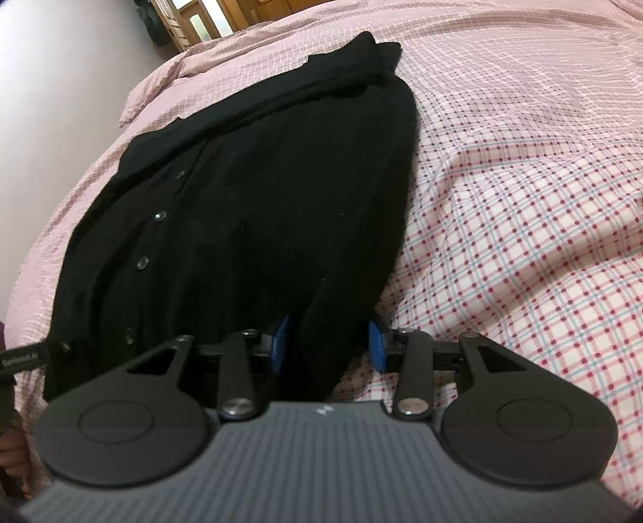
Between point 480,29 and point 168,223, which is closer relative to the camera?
point 168,223

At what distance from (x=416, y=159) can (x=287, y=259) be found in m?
0.096

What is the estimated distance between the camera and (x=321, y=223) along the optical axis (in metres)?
0.163

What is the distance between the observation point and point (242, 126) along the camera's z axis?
291mm

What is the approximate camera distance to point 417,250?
142 mm

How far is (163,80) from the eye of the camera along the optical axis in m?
0.974

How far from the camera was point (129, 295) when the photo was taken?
0.185 m

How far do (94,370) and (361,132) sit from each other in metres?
0.265

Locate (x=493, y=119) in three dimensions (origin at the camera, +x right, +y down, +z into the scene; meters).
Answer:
(0.110, -0.090, 0.164)

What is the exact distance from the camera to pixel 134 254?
8.41 inches

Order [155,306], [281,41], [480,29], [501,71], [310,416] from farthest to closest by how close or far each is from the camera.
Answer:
[281,41] > [480,29] > [501,71] > [155,306] > [310,416]

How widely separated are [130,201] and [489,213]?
351mm

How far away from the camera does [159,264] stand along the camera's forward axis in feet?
0.614

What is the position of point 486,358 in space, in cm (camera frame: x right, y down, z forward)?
(4.8, 3.2, 7.8)

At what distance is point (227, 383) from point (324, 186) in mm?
137

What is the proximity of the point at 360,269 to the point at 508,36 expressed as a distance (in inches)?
15.43

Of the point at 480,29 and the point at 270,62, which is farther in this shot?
the point at 270,62

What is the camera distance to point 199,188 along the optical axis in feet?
0.751

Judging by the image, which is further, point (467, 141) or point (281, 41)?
point (281, 41)

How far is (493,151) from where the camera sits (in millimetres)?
148

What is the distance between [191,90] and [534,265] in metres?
0.872

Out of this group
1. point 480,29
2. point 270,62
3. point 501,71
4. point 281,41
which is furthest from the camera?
point 281,41

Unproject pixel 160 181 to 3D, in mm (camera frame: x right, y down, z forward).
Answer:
(-181, -78, 282)
